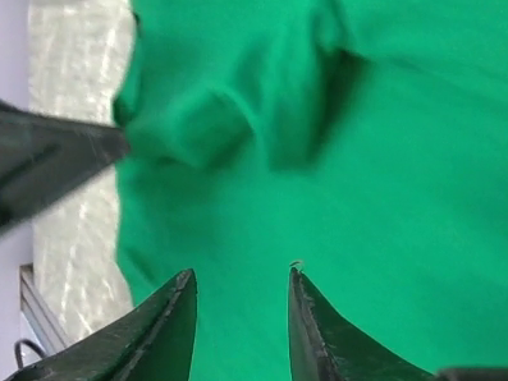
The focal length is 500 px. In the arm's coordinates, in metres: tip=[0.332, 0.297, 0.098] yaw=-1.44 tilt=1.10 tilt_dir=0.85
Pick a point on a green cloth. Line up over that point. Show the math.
Green cloth: at (406, 109)
Going straight down, the gripper lands at: (407, 252)
Offset right in the picture ≈ -0.002 m
Offset up in the picture ≈ 0.056 m
Picture right, in the arm's axes = (cos(yaw), sin(yaw)) = (cos(-1.44), sin(-1.44)) = (0.130, -0.991)
Picture up, in the arm's axes = (-sin(yaw), cos(yaw)) = (0.991, 0.130)
Move = offset right × picture right + offset up × picture up = -0.002 × (0.130, -0.991) + 0.056 × (0.991, 0.130) = (0.055, 0.009) m
Target = tip + move = (0.332, 0.297) + (0.055, 0.009) = (0.387, 0.306) m
Distance to move = √(0.055² + 0.009²) = 0.056 m
Lined up before the move (within 0.02 m)? 0.056 ≥ 0.02, so no
